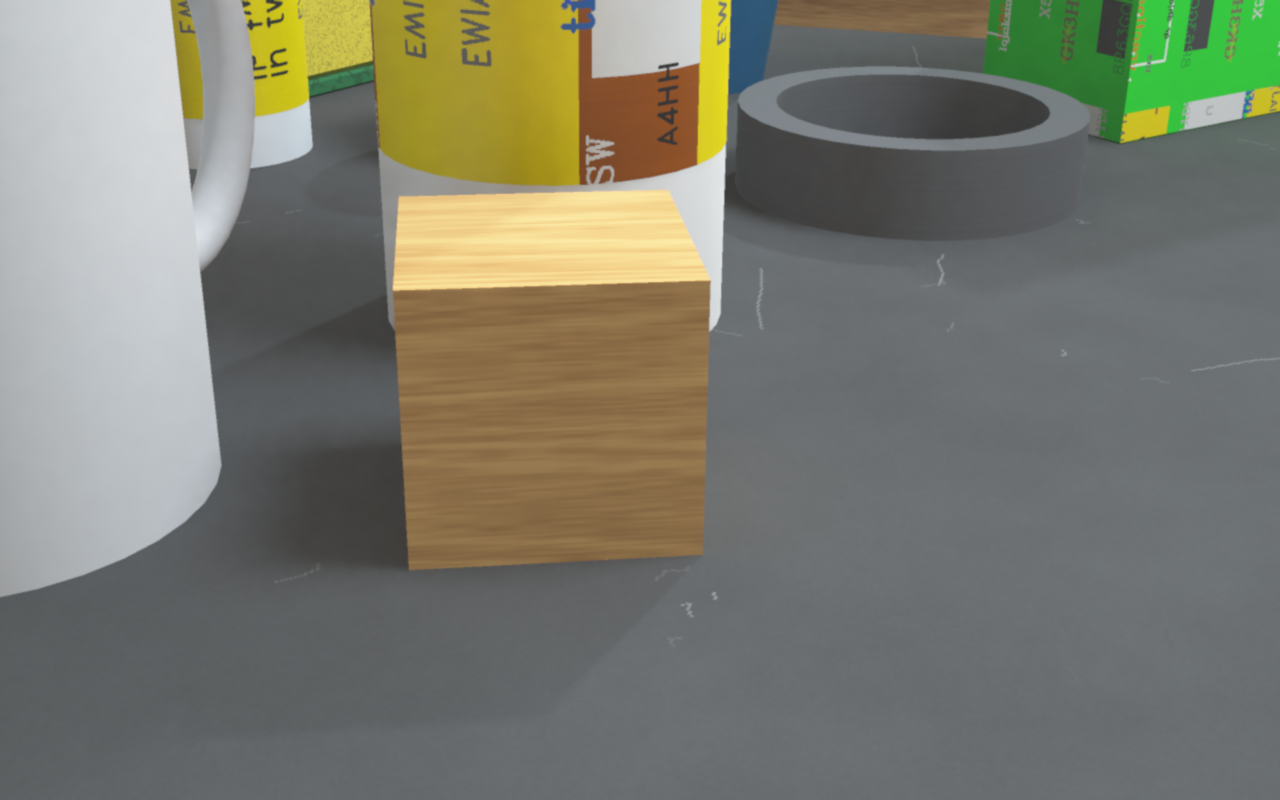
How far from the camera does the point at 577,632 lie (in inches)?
9.42

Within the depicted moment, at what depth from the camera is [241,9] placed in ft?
1.015

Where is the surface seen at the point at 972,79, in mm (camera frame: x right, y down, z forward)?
(100, -96, 475)

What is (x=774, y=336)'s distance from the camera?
13.76 inches

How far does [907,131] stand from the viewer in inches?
19.18

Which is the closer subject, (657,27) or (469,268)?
(469,268)

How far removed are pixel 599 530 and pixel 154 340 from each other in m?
0.078

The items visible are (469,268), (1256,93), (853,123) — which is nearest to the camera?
(469,268)

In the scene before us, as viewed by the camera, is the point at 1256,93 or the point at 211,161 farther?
the point at 1256,93

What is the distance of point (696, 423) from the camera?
0.824 feet

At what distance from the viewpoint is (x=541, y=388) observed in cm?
24.5

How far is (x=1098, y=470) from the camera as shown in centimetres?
29.1

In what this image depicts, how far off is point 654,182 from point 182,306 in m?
0.102

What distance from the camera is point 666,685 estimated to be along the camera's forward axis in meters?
0.227

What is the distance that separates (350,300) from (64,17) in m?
0.147

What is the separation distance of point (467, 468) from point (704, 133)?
0.362 ft

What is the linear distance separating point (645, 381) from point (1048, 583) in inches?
2.85

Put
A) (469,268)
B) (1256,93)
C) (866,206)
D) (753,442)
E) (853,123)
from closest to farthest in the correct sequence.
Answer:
1. (469,268)
2. (753,442)
3. (866,206)
4. (853,123)
5. (1256,93)

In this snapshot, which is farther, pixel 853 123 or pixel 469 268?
pixel 853 123

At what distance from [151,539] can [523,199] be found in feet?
0.280

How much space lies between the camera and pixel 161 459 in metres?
0.261

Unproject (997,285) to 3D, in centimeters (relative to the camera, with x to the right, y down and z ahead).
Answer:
(8.6, -2.7, 38.1)

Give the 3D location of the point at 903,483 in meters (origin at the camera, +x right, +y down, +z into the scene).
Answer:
(0.047, 0.015, 0.285)
